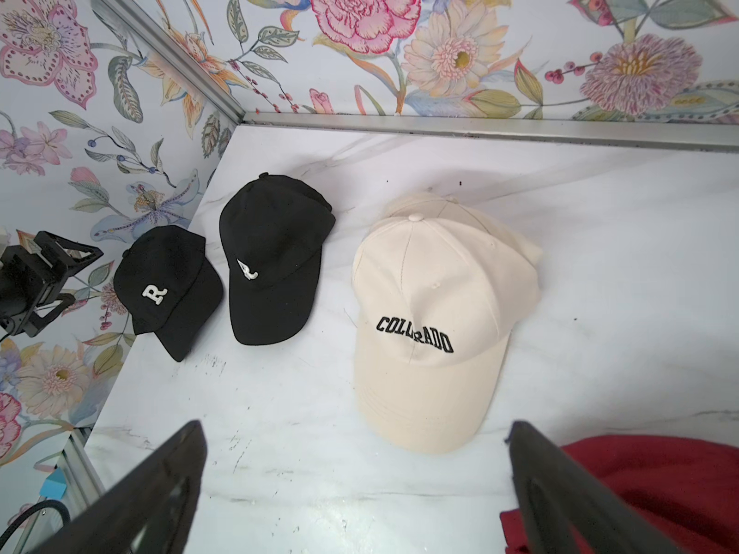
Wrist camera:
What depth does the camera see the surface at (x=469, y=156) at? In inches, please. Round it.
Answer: roughly 16in
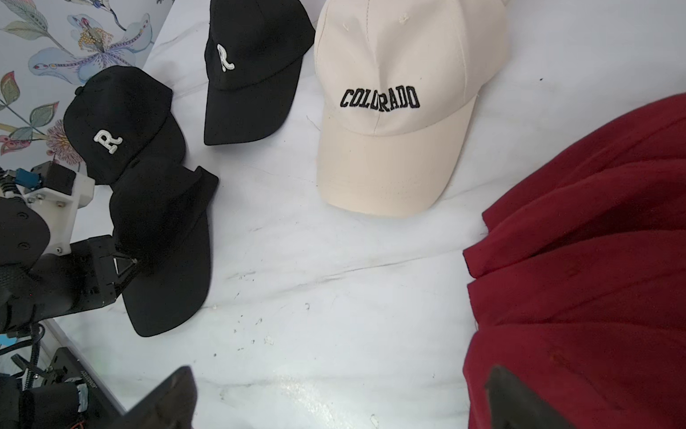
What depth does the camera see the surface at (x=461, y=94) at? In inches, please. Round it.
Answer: roughly 11in
